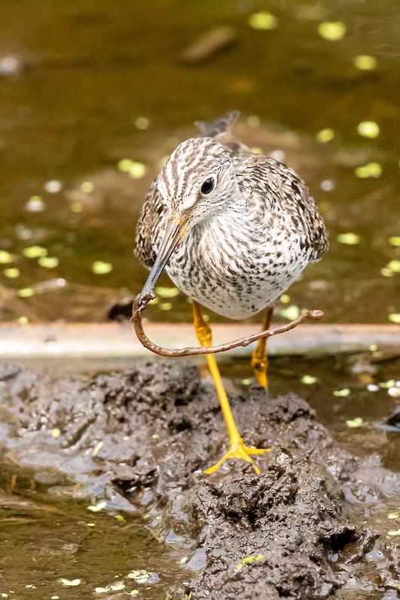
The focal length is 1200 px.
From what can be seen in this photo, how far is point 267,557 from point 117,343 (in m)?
2.38

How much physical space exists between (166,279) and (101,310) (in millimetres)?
654

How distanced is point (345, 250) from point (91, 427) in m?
2.60

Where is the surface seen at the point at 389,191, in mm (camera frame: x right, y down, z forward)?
(1432, -815, 9042)

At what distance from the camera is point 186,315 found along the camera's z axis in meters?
7.79

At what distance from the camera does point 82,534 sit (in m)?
5.87

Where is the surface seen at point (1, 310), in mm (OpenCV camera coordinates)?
(-1268, 69, 7703)

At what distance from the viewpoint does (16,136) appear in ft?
32.5

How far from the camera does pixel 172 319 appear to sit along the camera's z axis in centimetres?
771

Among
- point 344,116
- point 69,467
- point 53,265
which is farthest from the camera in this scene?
point 344,116

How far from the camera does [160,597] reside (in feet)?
17.5

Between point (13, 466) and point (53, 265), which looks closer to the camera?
point (13, 466)

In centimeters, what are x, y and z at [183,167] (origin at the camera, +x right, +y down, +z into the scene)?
(-8, -61, 557)

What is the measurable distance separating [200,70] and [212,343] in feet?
14.9

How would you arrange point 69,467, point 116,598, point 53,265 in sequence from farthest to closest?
point 53,265 → point 69,467 → point 116,598

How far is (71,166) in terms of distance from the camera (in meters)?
9.48

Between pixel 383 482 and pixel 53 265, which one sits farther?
pixel 53 265

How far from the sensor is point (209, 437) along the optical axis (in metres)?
6.44

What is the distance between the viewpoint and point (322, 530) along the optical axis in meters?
5.44

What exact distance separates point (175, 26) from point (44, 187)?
3.16m

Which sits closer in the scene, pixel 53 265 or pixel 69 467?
pixel 69 467

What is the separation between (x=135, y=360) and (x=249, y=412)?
40.4 inches

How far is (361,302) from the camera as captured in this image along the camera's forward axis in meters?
7.75
